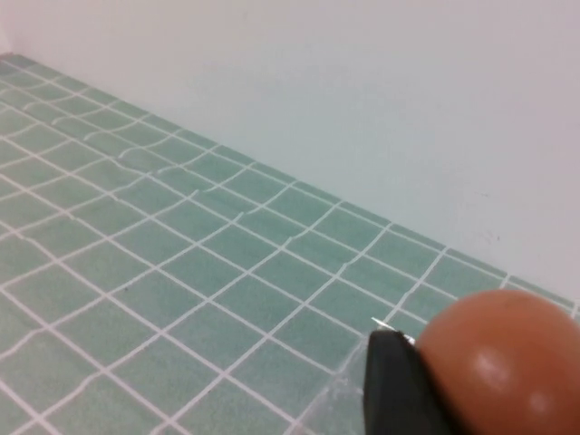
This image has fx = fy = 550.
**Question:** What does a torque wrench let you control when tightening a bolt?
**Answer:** How much twisting force is applied

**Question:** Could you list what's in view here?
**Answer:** A rounded reddish-brown object, a dark gripper part, a green surface with a grid of pale lines, and a plain pale wall.

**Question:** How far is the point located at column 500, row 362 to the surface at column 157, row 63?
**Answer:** 51.6 cm

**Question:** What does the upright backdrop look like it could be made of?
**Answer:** Possibly painted board or plaster

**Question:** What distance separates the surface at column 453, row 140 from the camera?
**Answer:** 39.4 cm

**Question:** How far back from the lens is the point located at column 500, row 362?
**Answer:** 10.0 cm

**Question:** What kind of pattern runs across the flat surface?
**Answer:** Pale lines cross each other to form a grid of squares.

